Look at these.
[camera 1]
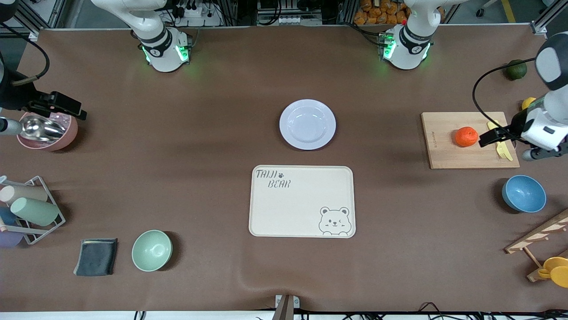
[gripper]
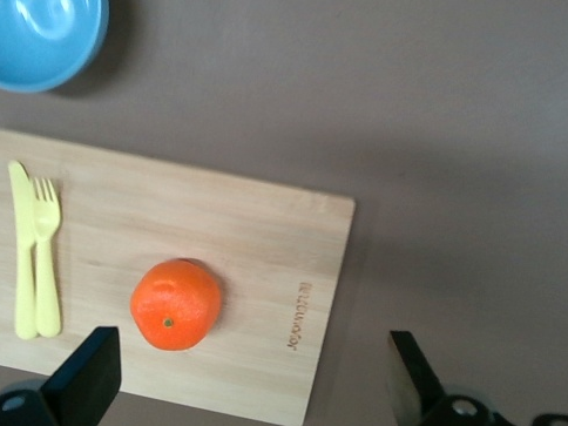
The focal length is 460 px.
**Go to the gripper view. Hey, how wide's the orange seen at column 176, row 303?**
2.9 in.

